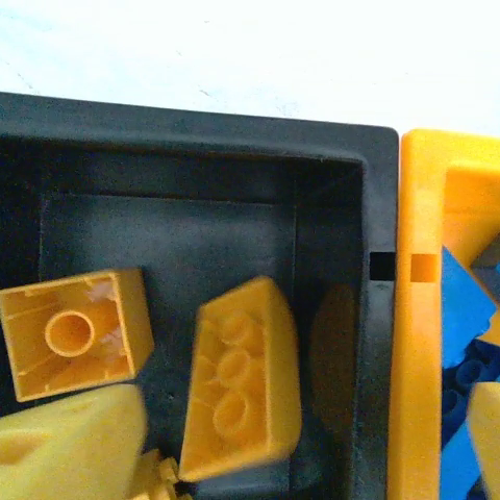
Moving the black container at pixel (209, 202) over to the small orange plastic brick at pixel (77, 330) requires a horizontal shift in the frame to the left.
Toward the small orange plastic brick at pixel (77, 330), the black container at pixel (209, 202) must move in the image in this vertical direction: down.
